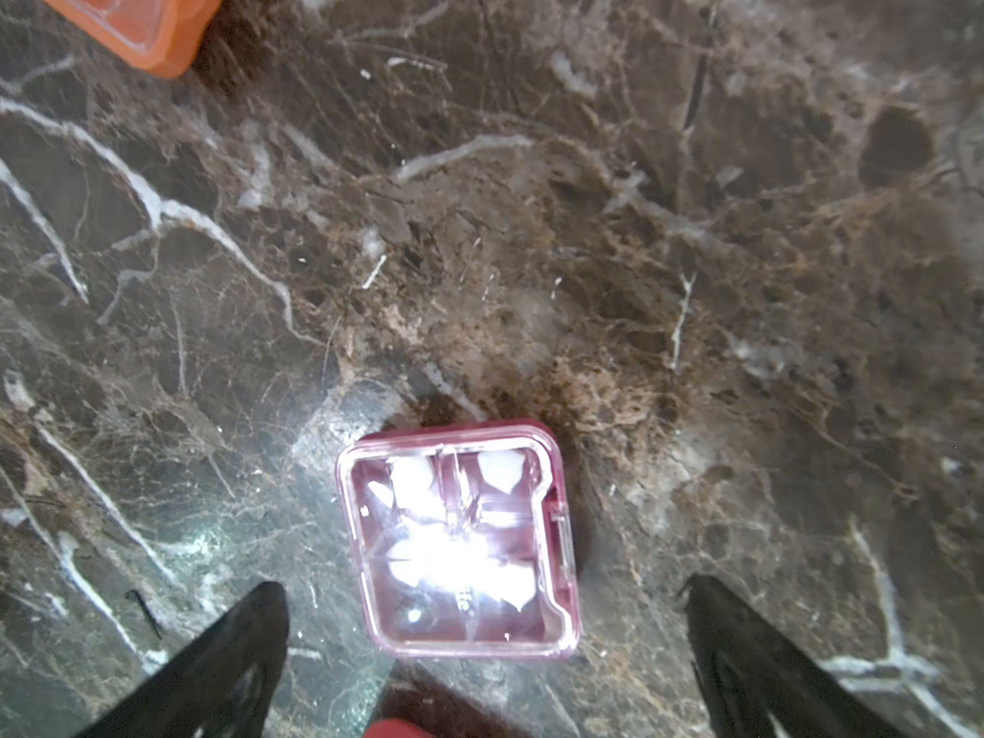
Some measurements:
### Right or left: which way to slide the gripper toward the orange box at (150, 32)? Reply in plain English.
Horizontally, the orange box at (150, 32) is offset from the gripper to the left.

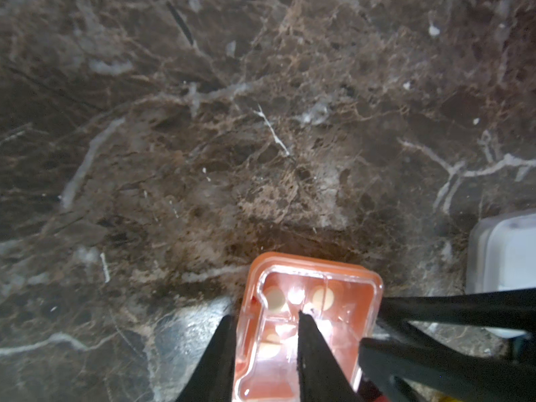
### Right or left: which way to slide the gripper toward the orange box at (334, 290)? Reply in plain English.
Horizontally, the orange box at (334, 290) is offset from the gripper to the right.

